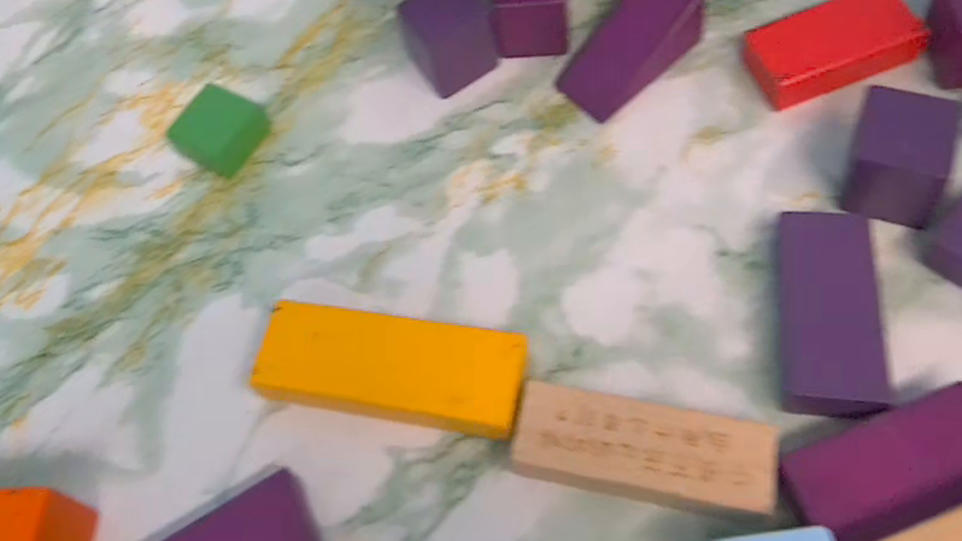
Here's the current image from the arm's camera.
Tell me the distance from the camera to the yellow bar @ (367, 364). Give it in inches. Tell me briefly.
Answer:
10.5 inches or so.
Need the yellow bar @ (367, 364)'s length. Give it in inches. Answer in a sentence.
Answer:
I'd put the yellow bar @ (367, 364) at 3.5 inches.
What distance separates the purple cube @ (905, 133) from the camera? Give it in inches. Answer in a sentence.
Answer:
The purple cube @ (905, 133) sits about 10.4 inches away.
Quick check: how far is the purple cube @ (905, 133) from the yellow bar @ (367, 364)? Give it in inches. Tell me briefly.
Answer:
About 7.4 inches.
